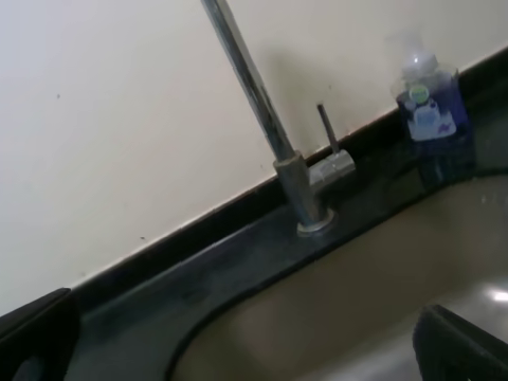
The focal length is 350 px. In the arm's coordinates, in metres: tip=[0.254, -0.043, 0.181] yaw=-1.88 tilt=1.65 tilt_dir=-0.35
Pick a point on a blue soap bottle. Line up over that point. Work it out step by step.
Blue soap bottle: pixel (431, 110)
Spot straight below the gripper: below the image
Error right in the image ≈ 0.149 m
Error up in the image ≈ 0.359 m
Image right, in the arm's axes = (cos(yaw), sin(yaw)) = (cos(-1.88), sin(-1.88)) = (-0.304, -0.953)
Image up, in the arm's axes = (-sin(yaw), cos(yaw)) = (0.953, -0.304)
Move = error right × image right + error up × image up = 0.149 × (-0.304, -0.953) + 0.359 × (0.953, -0.304) = (0.297, -0.251) m
Target = tip + move = (0.254, -0.043) + (0.297, -0.251) = (0.551, -0.294) m
Distance to move = √(0.297² + (-0.251)²) = 0.389 m
Lined up to begin with (within 0.02 m)? 0.389 ≥ 0.02, so no
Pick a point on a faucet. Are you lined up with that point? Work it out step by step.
Faucet: pixel (270, 118)
Spot straight below the gripper: below the image
Error right in the image ≈ -0.018 m
Error up in the image ≈ 0.303 m
Image right, in the arm's axes = (cos(yaw), sin(yaw)) = (cos(-1.88), sin(-1.88)) = (-0.304, -0.953)
Image up, in the arm's axes = (-sin(yaw), cos(yaw)) = (0.953, -0.304)
Move = error right × image right + error up × image up = -0.018 × (-0.304, -0.953) + 0.303 × (0.953, -0.304) = (0.294, -0.075) m
Target = tip + move = (0.254, -0.043) + (0.294, -0.075) = (0.548, -0.118) m
Distance to move = √(0.294² + (-0.075)²) = 0.303 m
Lined up (within 0.02 m)? 0.303 ≥ 0.02, so no
